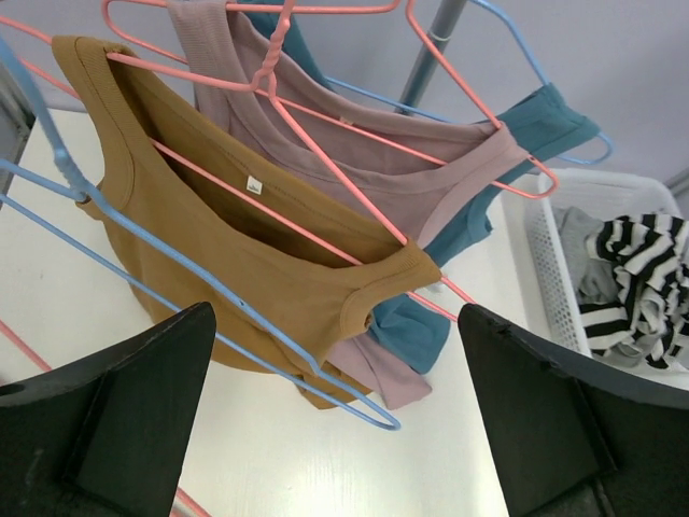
In terms of depth, which comes first from the camera: pixel (272, 170) or pixel (634, 232)? Tell me briefly.
Answer: Between pixel (634, 232) and pixel (272, 170), the nearer to the camera turns out to be pixel (272, 170).
Is pixel (556, 339) or is pixel (295, 88) the farther one from the camera? Tell me briefly.
Answer: Of pixel (556, 339) and pixel (295, 88), the more distant from the viewpoint is pixel (556, 339).
I'd like to know the distance between pixel (634, 232) and pixel (272, 170). Report lengths in centimeters. Round it. Tell me briefly.
Answer: The distance of pixel (634, 232) from pixel (272, 170) is about 59 cm.
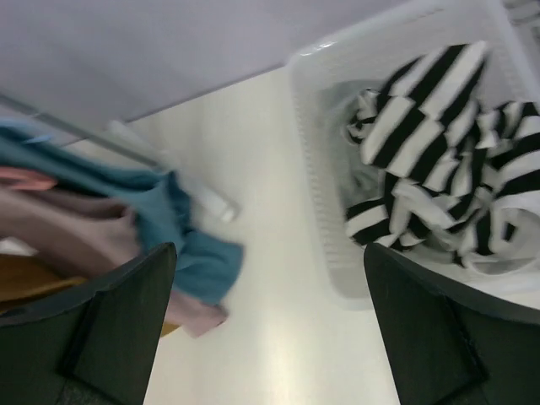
In terms of depth, which comes first from the camera: pixel (330, 367) or pixel (95, 101)? Tell me briefly.
Answer: Between pixel (95, 101) and pixel (330, 367), the nearer to the camera turns out to be pixel (330, 367).
Is pixel (481, 257) or is pixel (13, 159) the farther one from the camera? Tell me briefly.
Answer: Of pixel (481, 257) and pixel (13, 159), the more distant from the viewpoint is pixel (481, 257).
I'd like to know the distance between pixel (330, 367) and pixel (481, 257). Report lengths in centimeters. Round it. Tell me briefly.
Answer: The distance of pixel (330, 367) from pixel (481, 257) is about 24 cm.
